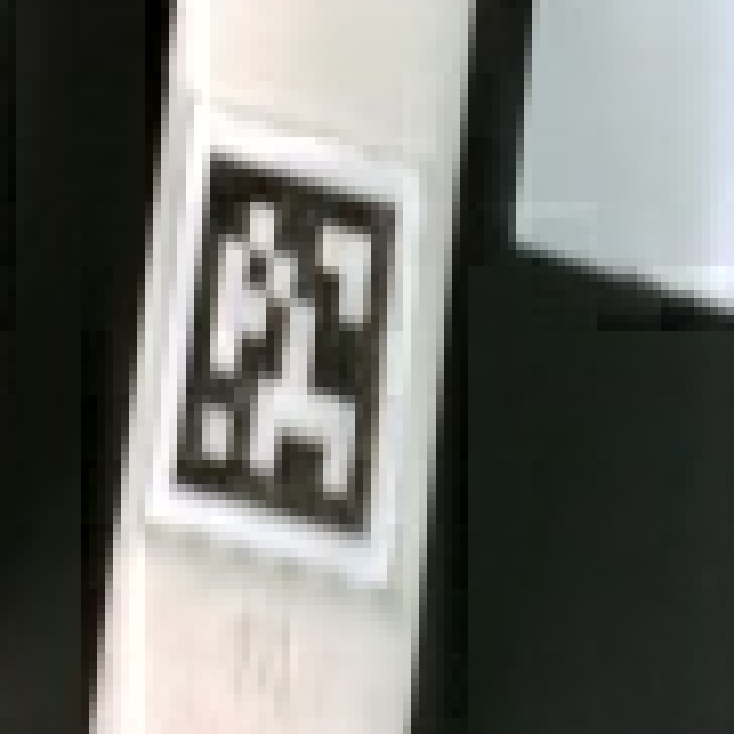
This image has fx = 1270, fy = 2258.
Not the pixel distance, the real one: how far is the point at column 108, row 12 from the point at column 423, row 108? 5.4 centimetres
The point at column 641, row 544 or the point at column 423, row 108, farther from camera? the point at column 641, row 544
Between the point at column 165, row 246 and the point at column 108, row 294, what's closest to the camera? the point at column 165, row 246
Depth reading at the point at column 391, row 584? 12.5 centimetres
